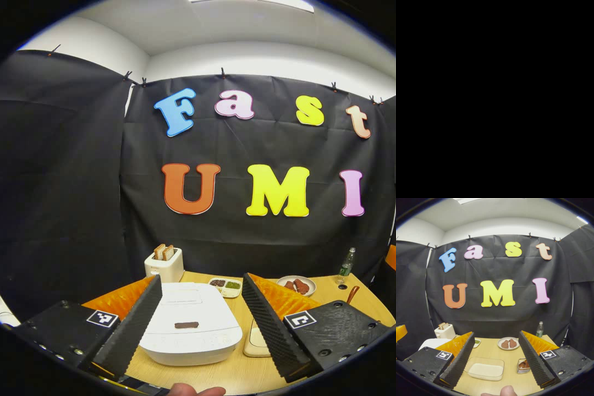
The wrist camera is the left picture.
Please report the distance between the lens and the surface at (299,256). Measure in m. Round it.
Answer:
roughly 0.80 m
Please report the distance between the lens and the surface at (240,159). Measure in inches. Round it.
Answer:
roughly 35 in
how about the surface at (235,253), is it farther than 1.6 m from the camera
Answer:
no
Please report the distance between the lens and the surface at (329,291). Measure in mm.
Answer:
roughly 507 mm
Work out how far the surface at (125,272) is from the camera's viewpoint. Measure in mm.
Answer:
roughly 905 mm
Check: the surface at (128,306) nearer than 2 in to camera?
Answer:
no
